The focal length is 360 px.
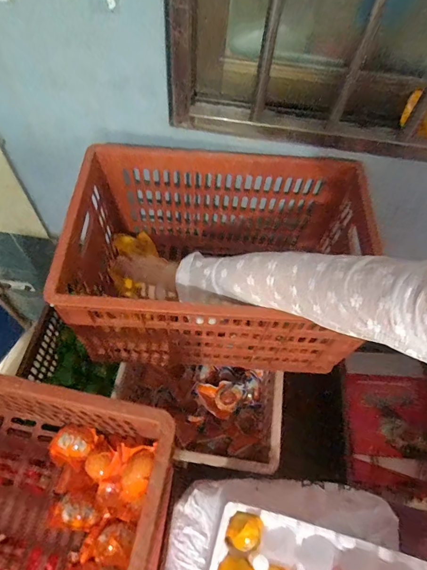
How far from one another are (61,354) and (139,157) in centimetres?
65.1

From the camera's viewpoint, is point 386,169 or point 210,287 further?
point 386,169

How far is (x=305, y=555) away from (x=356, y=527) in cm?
9.7

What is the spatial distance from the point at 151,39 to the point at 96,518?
68.3 centimetres

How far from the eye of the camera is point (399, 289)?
295mm

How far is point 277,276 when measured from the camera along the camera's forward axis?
417 millimetres

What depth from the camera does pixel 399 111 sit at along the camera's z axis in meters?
0.62

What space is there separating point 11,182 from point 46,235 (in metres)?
0.18

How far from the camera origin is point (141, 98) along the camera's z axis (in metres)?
0.57

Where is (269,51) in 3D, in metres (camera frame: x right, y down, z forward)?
(0.079, -0.332, 0.515)

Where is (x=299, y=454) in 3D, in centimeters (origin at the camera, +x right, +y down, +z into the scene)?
(26.8, 52.7, 111.0)

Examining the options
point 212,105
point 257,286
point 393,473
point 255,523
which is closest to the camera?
point 257,286

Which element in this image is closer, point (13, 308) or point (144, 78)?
point (144, 78)

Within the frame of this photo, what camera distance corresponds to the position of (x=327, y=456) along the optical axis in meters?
1.10

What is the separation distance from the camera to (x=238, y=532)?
1.606 feet

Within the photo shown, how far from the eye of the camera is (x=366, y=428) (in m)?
1.10

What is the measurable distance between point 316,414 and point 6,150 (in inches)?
42.65

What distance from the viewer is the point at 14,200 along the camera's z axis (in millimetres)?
822

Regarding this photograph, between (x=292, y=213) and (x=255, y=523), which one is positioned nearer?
(x=255, y=523)

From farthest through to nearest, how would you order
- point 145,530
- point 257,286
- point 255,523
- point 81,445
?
point 81,445
point 255,523
point 257,286
point 145,530

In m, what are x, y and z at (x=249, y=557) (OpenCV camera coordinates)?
(0.048, 0.368, 0.479)

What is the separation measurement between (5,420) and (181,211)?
50.1cm

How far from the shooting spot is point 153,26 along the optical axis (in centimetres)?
48.1
